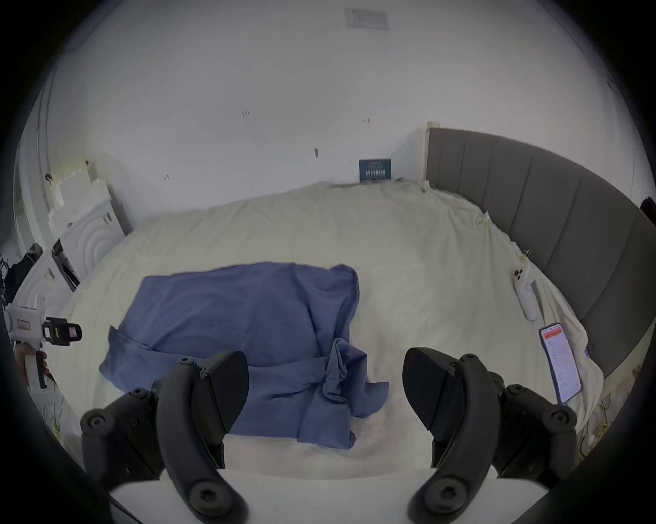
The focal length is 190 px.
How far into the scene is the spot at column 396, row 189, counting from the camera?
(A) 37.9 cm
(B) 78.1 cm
B
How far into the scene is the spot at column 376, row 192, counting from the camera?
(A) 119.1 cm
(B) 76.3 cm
B
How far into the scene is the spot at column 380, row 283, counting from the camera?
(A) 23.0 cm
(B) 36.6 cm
B
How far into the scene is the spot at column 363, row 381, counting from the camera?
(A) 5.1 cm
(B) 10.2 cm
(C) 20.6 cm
C
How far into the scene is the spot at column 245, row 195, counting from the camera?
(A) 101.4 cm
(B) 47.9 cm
A
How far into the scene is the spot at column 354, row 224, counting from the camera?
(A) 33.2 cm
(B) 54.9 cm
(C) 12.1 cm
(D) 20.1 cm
B
